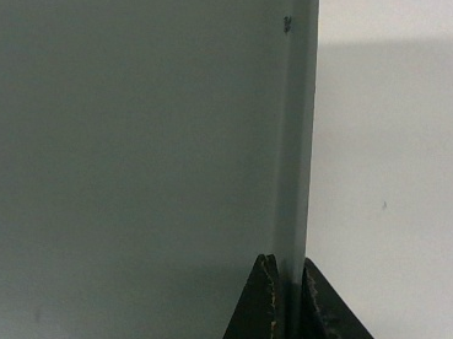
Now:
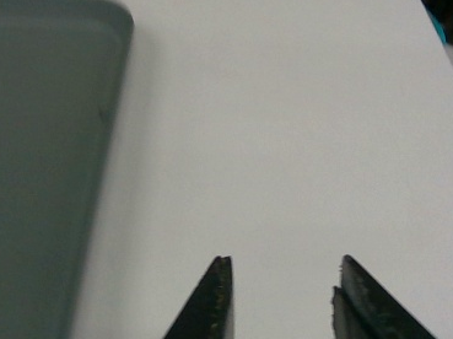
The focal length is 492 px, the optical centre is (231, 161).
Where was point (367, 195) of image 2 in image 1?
[446, 16]
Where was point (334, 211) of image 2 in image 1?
[420, 29]
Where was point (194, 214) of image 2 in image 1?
[324, 42]
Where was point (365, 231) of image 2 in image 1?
[442, 38]
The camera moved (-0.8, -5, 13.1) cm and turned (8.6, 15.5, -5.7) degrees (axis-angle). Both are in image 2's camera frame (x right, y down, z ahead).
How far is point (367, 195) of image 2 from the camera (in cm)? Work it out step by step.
Same point in image 1: (446, 16)
Lens distortion: small
Corrected for the turn = (446, 16) rotated by (-8.6, -15.5, 5.7) degrees = (306, 115)
Disparity in y = 115 - 195 = -80 px
Pixels from centre = 115 - 161 = -46 px
Depth = (focal length × move down - pixels from centre × move ahead) / disparity = (492 × (-5) - (-46) × 13.1) / (-80) = (-2460 - (-602.6)) / (-80) = -1857.4 / (-80) = 23.2 cm
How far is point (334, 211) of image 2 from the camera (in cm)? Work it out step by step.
Same point in image 1: (420, 29)
Lens distortion: small
Corrected for the turn = (420, 29) rotated by (-8.6, -15.5, 5.7) degrees = (283, 123)
Disparity in y = 123 - 211 = -88 px
Pixels from centre = 123 - 161 = -38 px
Depth = (focal length × move down - pixels from centre × move ahead) / disparity = (492 × (-5) - (-38) × 13.1) / (-88) = (-2460 - (-497.8)) / (-88) = -1962.2 / (-88) = 22.3 cm
